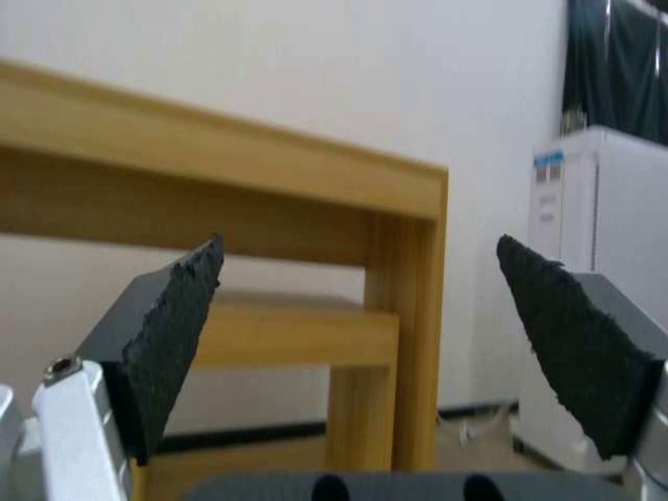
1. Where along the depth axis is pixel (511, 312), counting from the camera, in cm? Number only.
200.8
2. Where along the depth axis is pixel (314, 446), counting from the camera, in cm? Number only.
116.3
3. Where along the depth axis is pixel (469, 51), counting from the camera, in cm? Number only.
181.7
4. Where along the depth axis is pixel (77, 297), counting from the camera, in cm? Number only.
117.3
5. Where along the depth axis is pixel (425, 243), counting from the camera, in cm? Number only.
87.9
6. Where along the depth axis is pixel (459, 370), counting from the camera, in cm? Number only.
187.2
